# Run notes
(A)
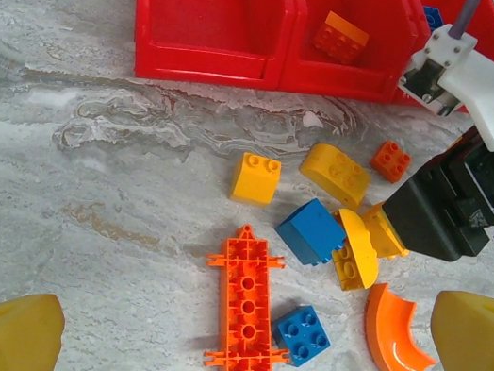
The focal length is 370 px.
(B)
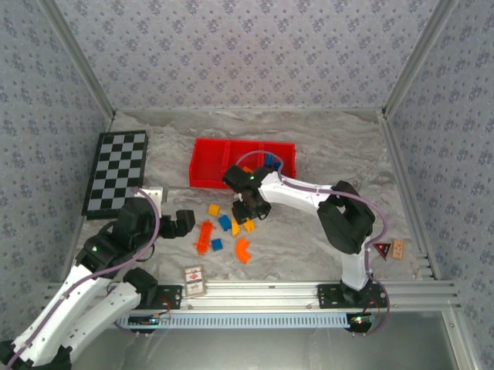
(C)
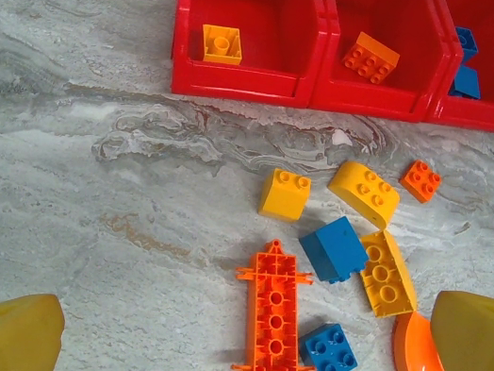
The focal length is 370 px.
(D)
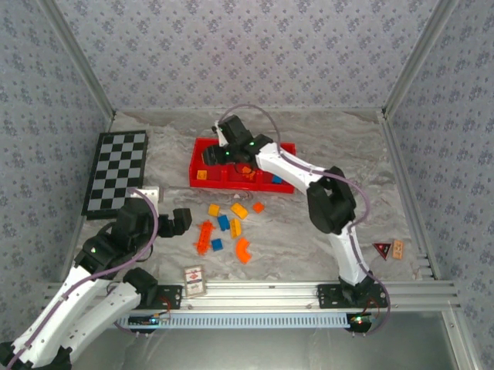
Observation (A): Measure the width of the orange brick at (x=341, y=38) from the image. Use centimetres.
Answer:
Best guess: 4.6 centimetres.
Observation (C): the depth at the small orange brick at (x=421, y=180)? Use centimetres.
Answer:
Looks like 35.1 centimetres.
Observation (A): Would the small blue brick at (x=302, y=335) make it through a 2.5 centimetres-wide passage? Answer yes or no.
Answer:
no
